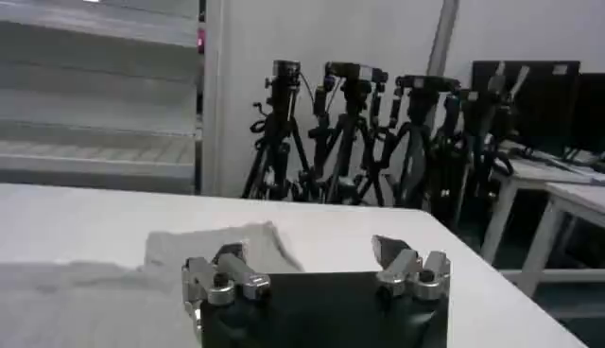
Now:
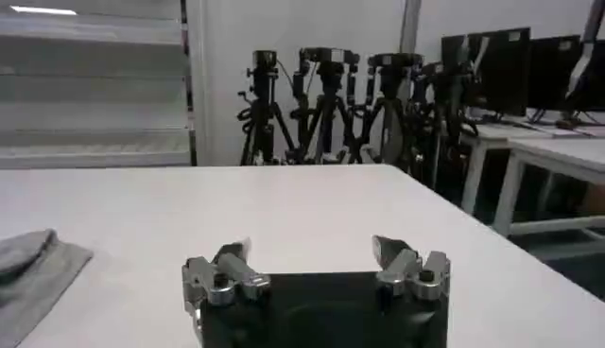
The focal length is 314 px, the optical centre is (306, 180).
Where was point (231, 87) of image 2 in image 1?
[246, 94]
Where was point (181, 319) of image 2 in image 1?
out of view
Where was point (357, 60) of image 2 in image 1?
[385, 79]
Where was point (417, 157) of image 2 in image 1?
[442, 192]
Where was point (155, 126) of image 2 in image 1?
[160, 129]
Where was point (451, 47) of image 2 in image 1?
[483, 73]
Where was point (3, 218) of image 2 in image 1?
out of view
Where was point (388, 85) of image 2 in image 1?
[416, 110]
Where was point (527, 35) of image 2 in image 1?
[575, 69]
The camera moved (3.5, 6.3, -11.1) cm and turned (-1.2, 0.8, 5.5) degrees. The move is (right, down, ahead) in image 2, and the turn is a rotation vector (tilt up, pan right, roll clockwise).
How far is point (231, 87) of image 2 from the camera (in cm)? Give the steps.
In image 1: (246, 94)
Lens distortion: small
Corrected for the turn = (246, 94) rotated by (1.2, -0.8, -5.5) degrees = (233, 93)
Parallax in y = 93 - 87 = 6 px, too small to triangulate
Depth by eye ~ 148.9 cm
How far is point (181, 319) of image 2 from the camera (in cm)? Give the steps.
In image 1: out of view, so can't triangulate
Depth by eye ~ 26.4 cm
